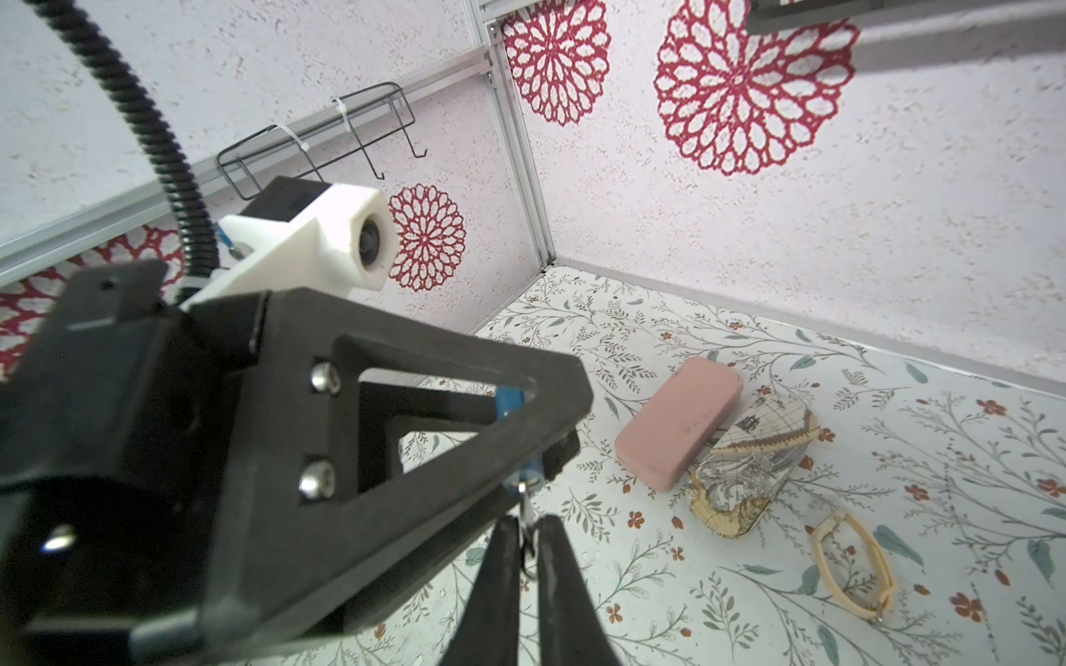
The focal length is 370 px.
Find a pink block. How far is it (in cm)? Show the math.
Location: (660, 440)
Opposite edges: (634, 475), (720, 364)
Span in the image = sqrt((720 - 634)^2 + (475 - 364)^2) = 140 px
Real span ≈ 16.5 cm
Depth = focal length * real span / span in the image = 370 * 16.5 / 140 = 43.6 cm
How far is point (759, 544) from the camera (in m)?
0.33
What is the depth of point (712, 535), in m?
0.35
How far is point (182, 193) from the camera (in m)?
0.12
